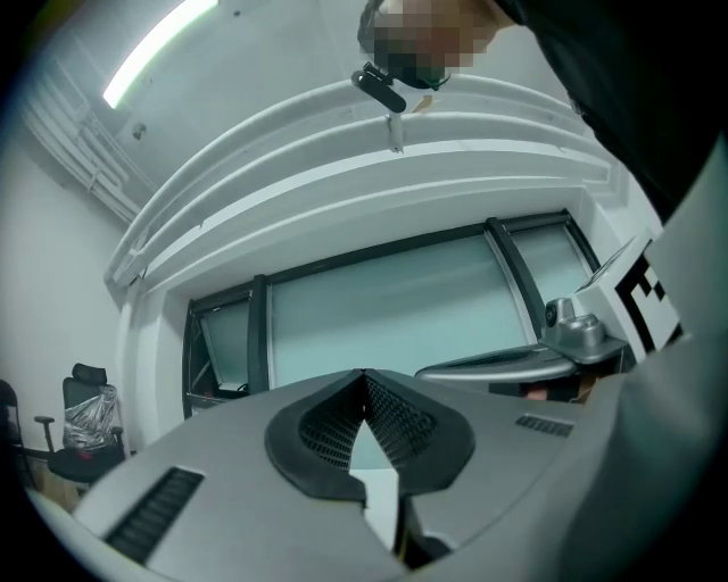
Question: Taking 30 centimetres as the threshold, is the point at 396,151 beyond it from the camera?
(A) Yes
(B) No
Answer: A

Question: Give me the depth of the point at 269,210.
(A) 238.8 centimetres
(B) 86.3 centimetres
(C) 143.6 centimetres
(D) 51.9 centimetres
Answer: B

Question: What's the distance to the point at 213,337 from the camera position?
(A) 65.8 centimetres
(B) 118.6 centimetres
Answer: B

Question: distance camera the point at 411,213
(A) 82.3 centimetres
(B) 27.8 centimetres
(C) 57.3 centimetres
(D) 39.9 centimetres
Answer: A

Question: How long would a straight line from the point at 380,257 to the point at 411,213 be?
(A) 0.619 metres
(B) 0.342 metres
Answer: B

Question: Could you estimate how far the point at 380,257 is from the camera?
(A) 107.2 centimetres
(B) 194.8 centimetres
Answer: A

